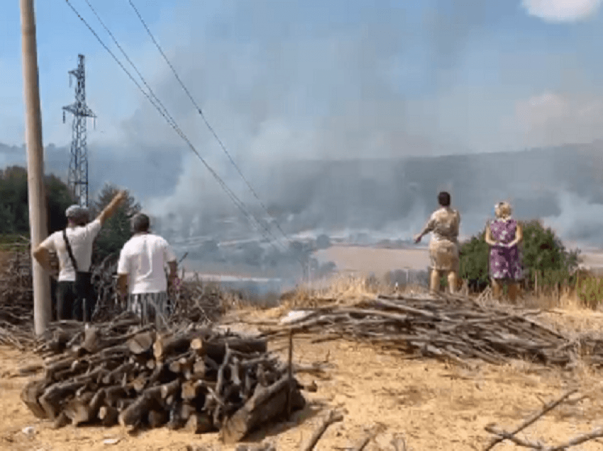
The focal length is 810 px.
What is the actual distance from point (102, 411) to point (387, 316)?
12.3 ft

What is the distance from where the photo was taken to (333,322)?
945cm

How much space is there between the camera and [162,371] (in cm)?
616

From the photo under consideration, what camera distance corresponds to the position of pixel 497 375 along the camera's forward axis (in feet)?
25.1

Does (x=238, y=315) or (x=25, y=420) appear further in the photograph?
(x=238, y=315)

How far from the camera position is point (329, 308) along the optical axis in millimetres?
9664

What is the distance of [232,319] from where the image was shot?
428 inches

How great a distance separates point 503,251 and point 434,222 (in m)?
1.00

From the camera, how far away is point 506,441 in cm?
562

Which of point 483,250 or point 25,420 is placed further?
point 483,250

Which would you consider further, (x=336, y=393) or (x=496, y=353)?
(x=496, y=353)

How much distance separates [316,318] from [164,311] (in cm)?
262

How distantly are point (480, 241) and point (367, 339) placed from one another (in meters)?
8.47

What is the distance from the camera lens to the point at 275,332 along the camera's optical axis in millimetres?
9562

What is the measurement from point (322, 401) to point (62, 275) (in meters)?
3.36

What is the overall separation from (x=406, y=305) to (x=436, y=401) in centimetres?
244

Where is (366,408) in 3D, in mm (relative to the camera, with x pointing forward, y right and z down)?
(6422, 513, 1443)

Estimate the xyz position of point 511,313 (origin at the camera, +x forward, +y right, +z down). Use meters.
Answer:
(8.80, 2.28, 0.96)

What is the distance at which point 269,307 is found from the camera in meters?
12.4

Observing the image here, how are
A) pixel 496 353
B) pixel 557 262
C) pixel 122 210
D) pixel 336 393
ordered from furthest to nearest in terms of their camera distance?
pixel 122 210 → pixel 557 262 → pixel 496 353 → pixel 336 393

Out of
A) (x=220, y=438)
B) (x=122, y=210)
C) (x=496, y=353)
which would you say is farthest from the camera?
(x=122, y=210)

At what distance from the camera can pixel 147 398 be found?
6.04 meters

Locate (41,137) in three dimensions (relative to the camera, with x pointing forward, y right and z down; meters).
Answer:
(9.37, -3.00, -1.02)
